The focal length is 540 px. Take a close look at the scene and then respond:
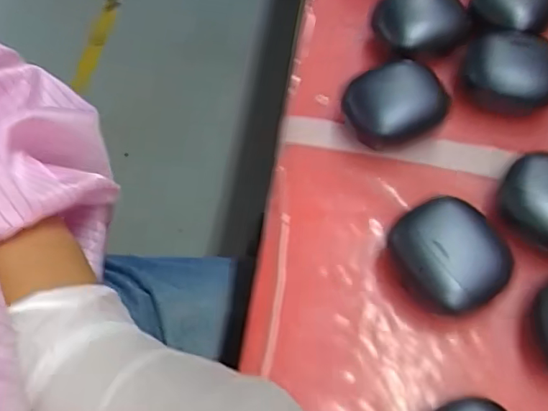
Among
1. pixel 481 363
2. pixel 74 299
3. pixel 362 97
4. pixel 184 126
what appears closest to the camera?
pixel 74 299

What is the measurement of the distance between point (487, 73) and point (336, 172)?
0.100 meters

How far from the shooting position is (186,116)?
5.878 feet

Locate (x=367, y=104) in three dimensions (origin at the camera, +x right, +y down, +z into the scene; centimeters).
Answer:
(5.1, -5.4, 29.4)

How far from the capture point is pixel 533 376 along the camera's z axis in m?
0.242

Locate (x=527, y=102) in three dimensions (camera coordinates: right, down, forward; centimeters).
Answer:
(14.4, -5.9, 31.0)

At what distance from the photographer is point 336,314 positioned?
0.870 ft

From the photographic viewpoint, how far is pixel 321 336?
10.26 inches

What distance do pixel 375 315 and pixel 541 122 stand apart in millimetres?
153

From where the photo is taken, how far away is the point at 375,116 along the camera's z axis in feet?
0.957

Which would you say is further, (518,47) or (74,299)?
(518,47)

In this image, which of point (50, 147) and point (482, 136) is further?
point (482, 136)

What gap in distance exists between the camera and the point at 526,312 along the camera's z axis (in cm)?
25.3

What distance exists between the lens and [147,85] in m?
1.980

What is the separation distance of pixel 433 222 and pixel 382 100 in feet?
0.246

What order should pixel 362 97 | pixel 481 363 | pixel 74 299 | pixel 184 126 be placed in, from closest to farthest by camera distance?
pixel 74 299 < pixel 481 363 < pixel 362 97 < pixel 184 126

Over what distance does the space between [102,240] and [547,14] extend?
0.967ft

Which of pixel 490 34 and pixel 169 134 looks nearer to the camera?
pixel 490 34

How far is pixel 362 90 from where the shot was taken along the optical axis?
0.298 m

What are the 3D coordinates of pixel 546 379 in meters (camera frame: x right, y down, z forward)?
(0.120, 0.077, 0.241)

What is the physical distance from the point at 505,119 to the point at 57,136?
0.245 m

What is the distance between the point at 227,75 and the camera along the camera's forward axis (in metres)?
1.760

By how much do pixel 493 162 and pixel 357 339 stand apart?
0.128m
